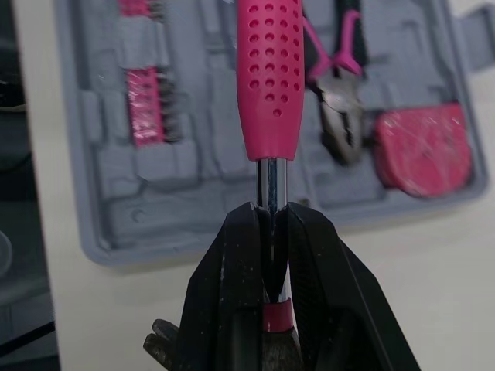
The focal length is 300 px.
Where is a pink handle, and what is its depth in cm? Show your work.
Pixel: (271, 48)
Endpoints: (237, 80), (303, 79)
Size in the image = √((303 − 237)² + (80 − 79)²) = 66 px
True size ≈ 2.2 cm
Depth = focal length × true size ÷ size in the image = 300 × 2.2 ÷ 66 = 10.0 cm
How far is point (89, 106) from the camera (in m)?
0.172
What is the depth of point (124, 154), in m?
0.171
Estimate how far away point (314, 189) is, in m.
0.184
